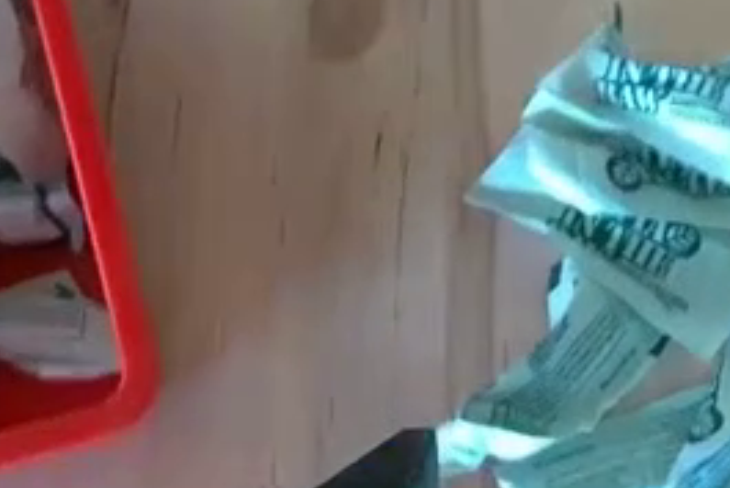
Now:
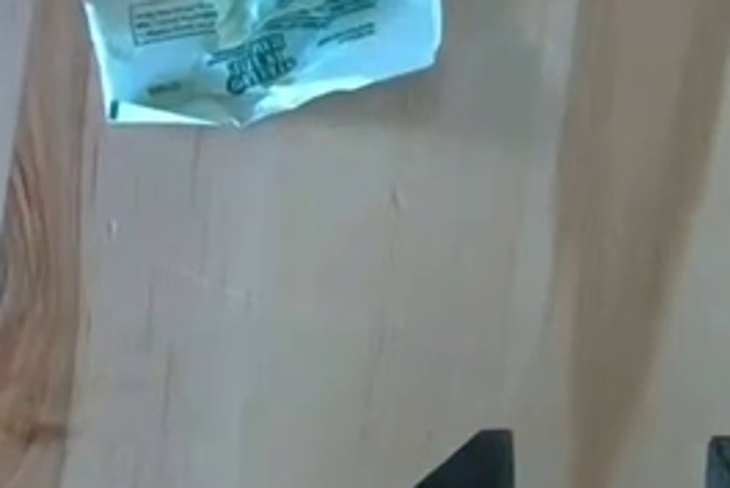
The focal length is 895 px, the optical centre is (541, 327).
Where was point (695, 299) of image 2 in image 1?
out of view
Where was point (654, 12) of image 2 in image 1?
out of view
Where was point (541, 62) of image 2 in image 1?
out of view
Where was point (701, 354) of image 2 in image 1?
out of view
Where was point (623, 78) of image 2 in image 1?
out of view
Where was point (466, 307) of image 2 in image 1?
out of view
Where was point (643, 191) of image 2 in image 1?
out of view
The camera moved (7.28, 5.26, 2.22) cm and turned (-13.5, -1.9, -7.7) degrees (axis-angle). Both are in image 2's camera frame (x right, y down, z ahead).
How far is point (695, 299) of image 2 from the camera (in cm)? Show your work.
Same point in image 1: out of view, so can't triangulate
Estimated depth: about 16.3 cm
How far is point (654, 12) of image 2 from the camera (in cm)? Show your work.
Same point in image 1: out of view, so can't triangulate
Estimated depth: about 16.5 cm
